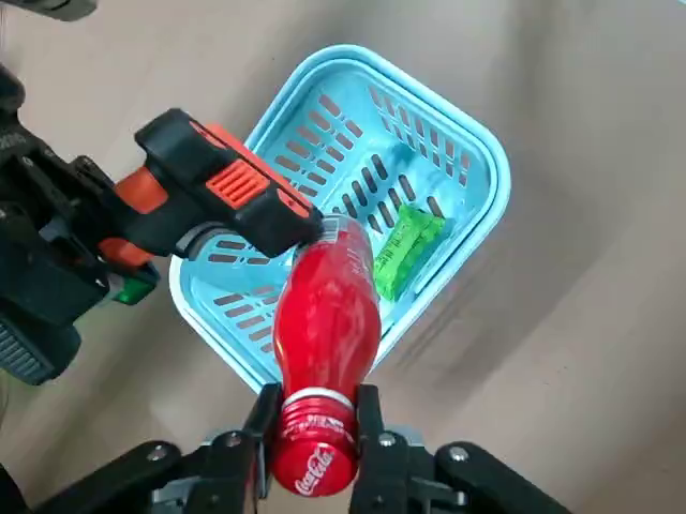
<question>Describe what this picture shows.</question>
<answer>A red Coca-Cola bottle is held by a gripper over a light blue plastic basket with a small green packet in it, while a black and orange robot hand reaches in from the left.</answer>
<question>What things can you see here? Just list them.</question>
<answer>Blue basket, red Coca-Cola bottle, green packet, black and orange robot hand, black gripper</answer>
<question>Is the cola bottle at (x=324, y=311) nearer the camera than the green snack at (x=404, y=248), or is it the reverse?</question>
<answer>The cola bottle, by the look of it.</answer>
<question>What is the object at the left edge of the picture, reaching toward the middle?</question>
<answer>It is a black robot hand or gripper with orange parts.</answer>
